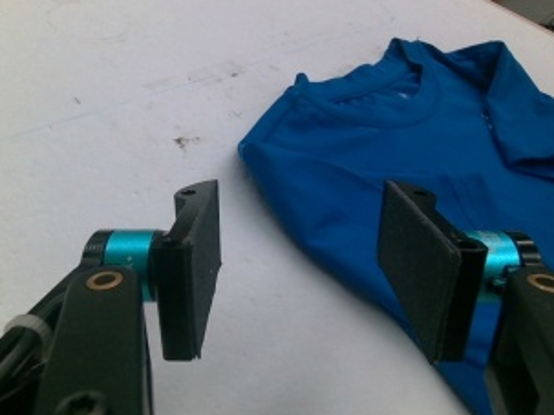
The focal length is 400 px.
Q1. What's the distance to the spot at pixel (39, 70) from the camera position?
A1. That's 0.21 meters.

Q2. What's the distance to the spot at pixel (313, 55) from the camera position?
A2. That's 0.29 meters.

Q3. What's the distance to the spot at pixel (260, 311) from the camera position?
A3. That's 0.15 meters.

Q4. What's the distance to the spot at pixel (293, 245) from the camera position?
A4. That's 0.17 meters.

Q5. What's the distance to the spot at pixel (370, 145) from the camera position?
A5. That's 0.23 meters.

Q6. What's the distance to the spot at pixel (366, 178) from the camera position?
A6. That's 0.21 meters.

